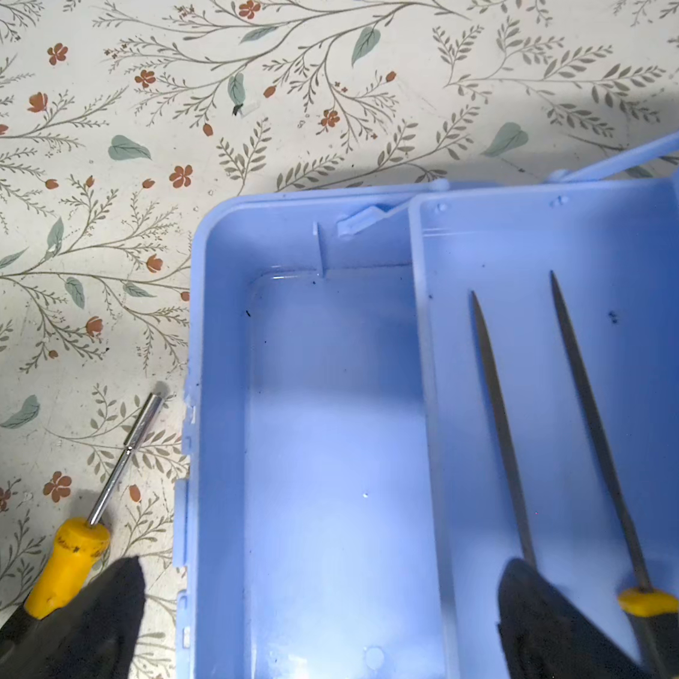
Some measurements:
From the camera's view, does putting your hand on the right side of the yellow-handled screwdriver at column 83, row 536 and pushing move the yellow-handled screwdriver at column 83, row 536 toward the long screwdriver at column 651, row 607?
no
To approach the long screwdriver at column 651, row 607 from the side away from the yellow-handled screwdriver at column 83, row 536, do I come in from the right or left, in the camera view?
right
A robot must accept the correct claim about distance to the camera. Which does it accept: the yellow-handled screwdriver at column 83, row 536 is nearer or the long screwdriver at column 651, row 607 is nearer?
the long screwdriver is nearer
